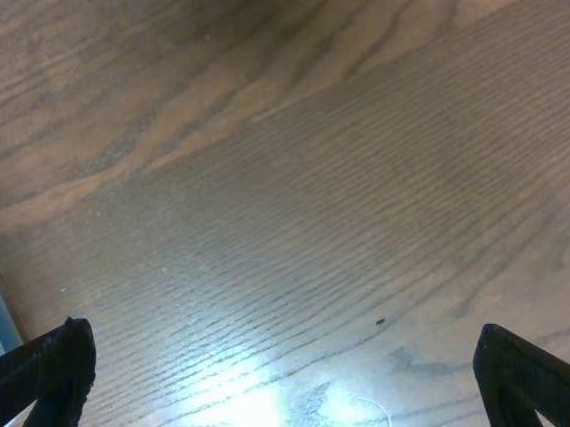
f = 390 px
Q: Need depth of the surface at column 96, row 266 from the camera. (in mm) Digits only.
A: 250
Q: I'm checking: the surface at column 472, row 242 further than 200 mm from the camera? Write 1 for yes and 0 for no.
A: 1
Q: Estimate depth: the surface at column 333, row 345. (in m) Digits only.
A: 0.263
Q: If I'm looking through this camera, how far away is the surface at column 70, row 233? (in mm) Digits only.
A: 248
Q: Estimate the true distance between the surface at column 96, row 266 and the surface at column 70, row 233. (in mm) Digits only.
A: 27
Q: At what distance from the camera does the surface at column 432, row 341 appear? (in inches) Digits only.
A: 10.5
